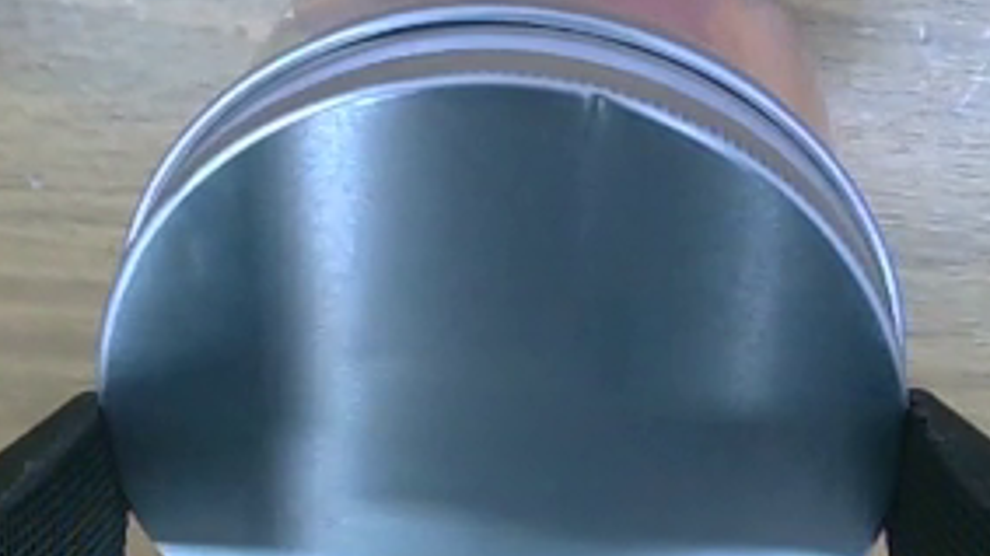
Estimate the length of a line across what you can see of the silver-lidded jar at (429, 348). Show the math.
True size ≈ 7.8 cm
Edges: (124, 472), (848, 180)
Apparent size = √((848 − 124)² + (472 − 180)²) = 781 px
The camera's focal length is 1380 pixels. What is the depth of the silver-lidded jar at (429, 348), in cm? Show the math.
Depth = focal length × true size / apparent size = 1380 × 7.8 / 781 = 13.8 cm
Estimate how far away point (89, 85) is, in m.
0.193
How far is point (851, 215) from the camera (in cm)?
13.2
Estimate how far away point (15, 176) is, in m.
0.201
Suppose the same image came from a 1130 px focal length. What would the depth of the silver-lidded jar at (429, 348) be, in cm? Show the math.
Depth = focal length × true size / apparent size = 1130 × 7.8 / 781 = 11.3 cm
